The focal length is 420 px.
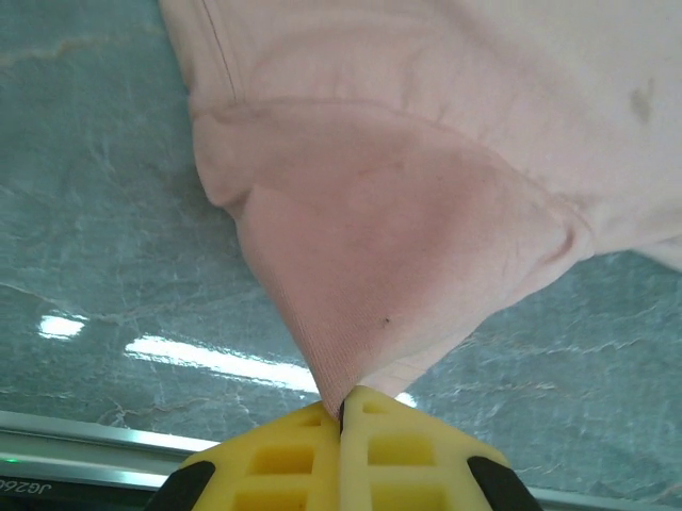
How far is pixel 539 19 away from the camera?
0.722 feet

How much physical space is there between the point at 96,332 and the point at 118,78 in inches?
4.29

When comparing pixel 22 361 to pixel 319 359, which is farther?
pixel 22 361

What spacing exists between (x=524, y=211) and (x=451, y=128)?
0.184 feet

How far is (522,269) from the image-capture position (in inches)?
8.33

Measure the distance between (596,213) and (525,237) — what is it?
2.81 inches

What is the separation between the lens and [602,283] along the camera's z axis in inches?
10.42

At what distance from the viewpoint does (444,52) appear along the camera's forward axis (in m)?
0.21

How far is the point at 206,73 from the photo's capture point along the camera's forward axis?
0.581 ft

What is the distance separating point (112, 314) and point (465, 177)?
174mm

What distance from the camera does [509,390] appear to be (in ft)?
0.84

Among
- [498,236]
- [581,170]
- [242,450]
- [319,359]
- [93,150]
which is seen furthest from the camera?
[581,170]

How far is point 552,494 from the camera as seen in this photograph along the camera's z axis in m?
0.28

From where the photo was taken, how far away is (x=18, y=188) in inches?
6.56

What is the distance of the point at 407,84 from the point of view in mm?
204

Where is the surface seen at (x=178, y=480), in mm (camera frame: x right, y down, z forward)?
(-23, 33, 61)

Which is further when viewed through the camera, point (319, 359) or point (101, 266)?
point (101, 266)

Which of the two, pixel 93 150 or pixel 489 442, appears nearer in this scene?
pixel 93 150

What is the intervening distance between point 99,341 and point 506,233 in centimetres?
19.2

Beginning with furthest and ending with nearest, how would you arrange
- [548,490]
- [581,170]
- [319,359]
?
[548,490], [581,170], [319,359]

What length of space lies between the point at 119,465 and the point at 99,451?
11mm

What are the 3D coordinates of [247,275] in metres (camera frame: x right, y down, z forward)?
(-0.042, 0.009, 0.199)

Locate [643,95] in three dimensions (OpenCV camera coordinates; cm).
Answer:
(18.4, -9.6, 24.8)
